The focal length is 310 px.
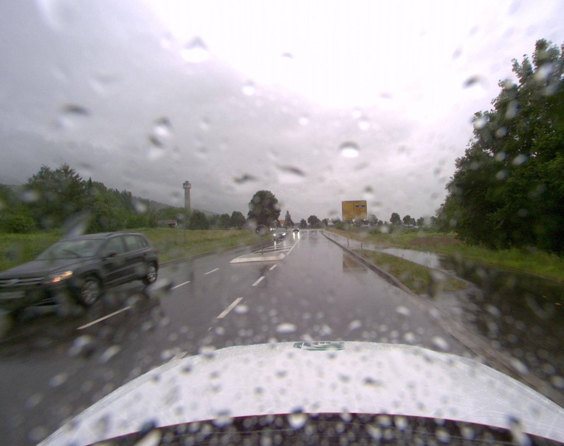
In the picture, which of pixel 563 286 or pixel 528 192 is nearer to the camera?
pixel 563 286

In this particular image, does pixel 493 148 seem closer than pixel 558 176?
No

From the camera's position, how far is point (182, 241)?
31.1 m

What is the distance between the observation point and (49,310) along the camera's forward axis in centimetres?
734

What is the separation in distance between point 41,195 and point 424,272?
92025 millimetres

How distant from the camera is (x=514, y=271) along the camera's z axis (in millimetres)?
9147

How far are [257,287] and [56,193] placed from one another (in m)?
87.3

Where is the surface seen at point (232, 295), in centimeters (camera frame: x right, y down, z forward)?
(-112, 166, 744)

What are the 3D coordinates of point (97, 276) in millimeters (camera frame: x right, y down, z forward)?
(-4228, 1222, 7768)

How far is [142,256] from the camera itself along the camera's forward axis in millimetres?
9642

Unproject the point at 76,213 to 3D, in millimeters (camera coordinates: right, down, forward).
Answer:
(-50779, -2442, 84410)

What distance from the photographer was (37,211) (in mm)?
77925

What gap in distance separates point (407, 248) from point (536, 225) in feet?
33.6

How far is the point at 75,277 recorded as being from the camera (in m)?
7.48

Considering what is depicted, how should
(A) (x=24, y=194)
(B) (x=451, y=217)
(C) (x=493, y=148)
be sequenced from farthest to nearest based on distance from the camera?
1. (A) (x=24, y=194)
2. (B) (x=451, y=217)
3. (C) (x=493, y=148)

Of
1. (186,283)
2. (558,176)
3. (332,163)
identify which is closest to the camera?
(186,283)

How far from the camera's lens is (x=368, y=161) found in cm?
4380

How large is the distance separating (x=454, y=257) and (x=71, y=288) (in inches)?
540

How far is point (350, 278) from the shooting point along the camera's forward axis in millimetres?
44792

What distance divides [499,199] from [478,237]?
11.1 metres

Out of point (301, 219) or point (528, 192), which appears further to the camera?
point (301, 219)

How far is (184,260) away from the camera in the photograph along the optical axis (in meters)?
18.6

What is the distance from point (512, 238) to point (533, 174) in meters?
9.31
